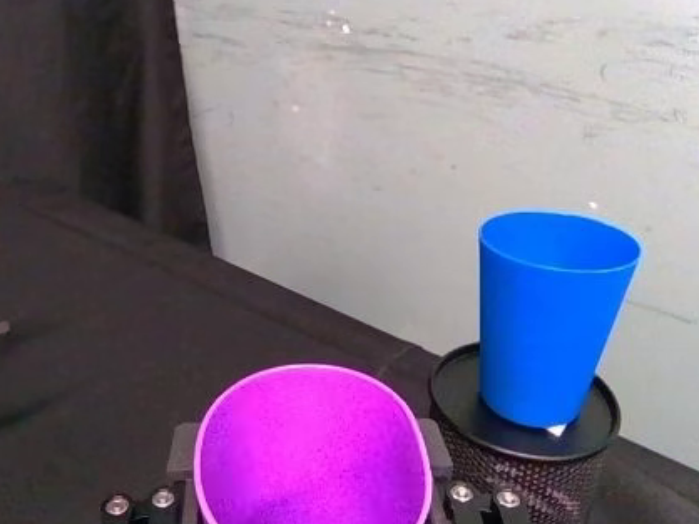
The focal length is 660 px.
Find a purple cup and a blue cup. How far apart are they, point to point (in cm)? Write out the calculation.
Purple cup: at (320, 432), depth ≈ 16.9 cm
Blue cup: at (554, 272), depth ≈ 24.8 cm
Difference across the image ≈ 10.3 cm
Depth difference = 24.8 - 16.9 = 7.9 cm
Distance = sqrt(difference across the image^2 + depth difference^2) = sqrt(10.3^2 + 7.9^2) = 13.0 cm
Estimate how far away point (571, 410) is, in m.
0.285
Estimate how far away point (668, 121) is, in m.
0.573
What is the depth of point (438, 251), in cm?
80.1
